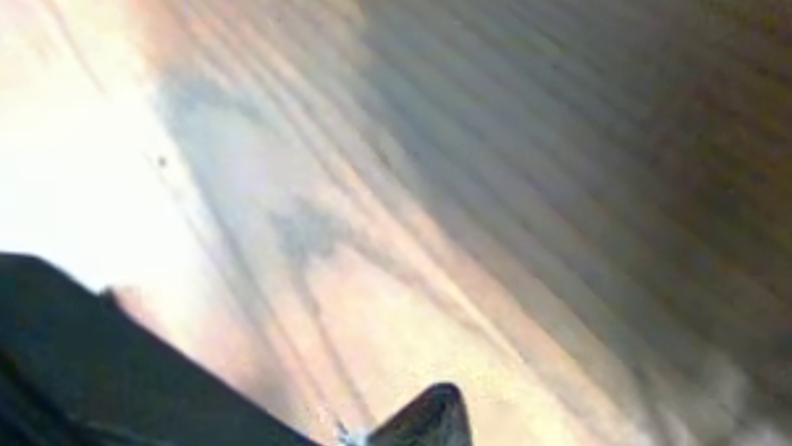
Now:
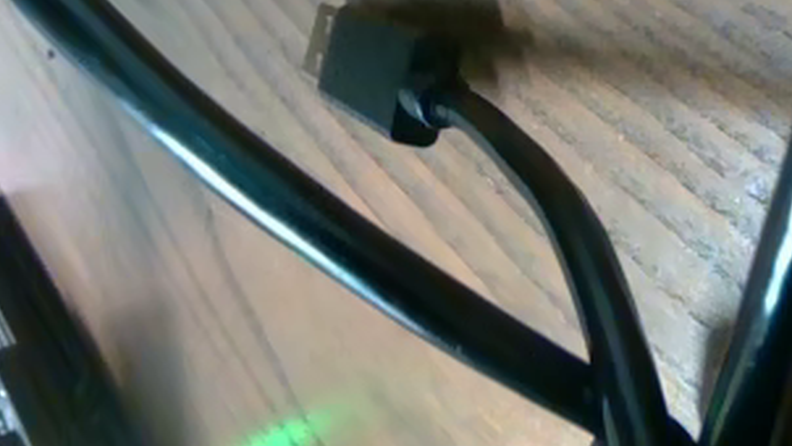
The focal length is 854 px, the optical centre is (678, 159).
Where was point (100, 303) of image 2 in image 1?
hidden
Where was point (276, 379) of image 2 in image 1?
out of view
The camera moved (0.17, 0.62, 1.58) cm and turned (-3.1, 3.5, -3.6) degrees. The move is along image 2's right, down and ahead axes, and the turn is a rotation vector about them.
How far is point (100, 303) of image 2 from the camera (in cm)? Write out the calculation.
Same point in image 1: hidden, so can't triangulate
Depth ~ 30.9 cm
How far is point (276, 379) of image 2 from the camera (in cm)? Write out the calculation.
Same point in image 1: out of view, so can't triangulate
Depth ~ 19.9 cm
